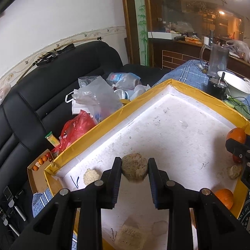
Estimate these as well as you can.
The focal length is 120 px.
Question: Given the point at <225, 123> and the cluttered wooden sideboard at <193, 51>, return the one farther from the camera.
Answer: The cluttered wooden sideboard at <193, 51>

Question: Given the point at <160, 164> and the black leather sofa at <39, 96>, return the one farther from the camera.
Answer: The black leather sofa at <39, 96>

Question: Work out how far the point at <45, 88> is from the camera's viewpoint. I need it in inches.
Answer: 24.1 in

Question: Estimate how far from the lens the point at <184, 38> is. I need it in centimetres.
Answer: 66.6 cm

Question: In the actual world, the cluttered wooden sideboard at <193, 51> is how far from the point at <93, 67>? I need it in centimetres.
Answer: 78.2 cm

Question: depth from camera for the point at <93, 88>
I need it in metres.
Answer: 0.505 m

